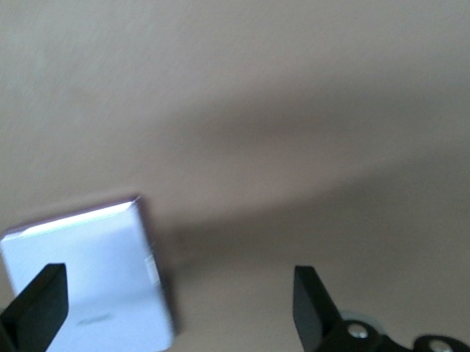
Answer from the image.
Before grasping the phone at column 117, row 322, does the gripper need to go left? yes
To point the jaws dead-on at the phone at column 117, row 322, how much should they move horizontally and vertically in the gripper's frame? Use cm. left 3.9 cm / down 4.8 cm
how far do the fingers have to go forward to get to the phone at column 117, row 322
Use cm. 4.1 cm
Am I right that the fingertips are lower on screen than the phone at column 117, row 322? no
